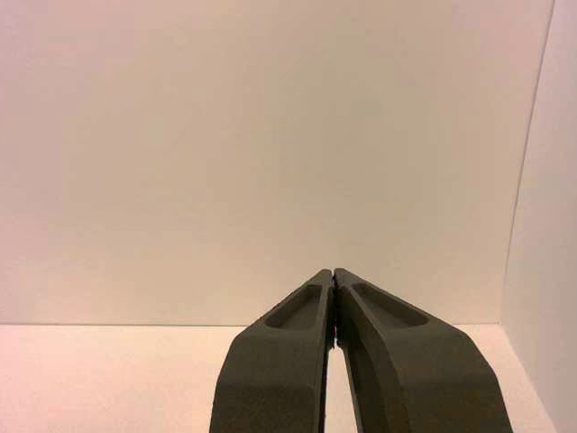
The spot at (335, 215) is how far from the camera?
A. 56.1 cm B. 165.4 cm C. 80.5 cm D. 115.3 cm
A
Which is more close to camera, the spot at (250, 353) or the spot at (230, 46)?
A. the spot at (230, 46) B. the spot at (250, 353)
B
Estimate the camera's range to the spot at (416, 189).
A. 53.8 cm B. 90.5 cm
A
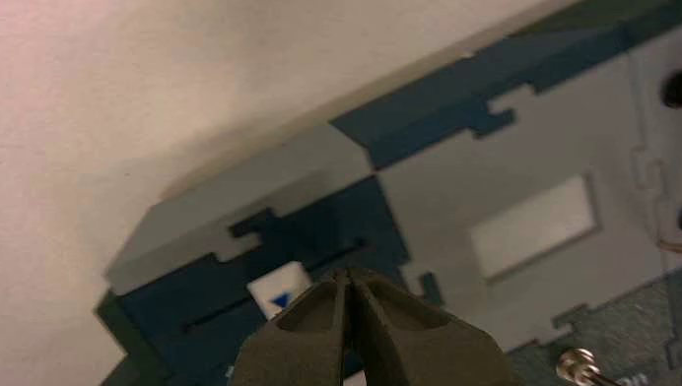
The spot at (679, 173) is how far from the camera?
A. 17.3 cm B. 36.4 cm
A
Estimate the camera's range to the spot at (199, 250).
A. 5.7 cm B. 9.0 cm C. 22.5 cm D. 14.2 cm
D
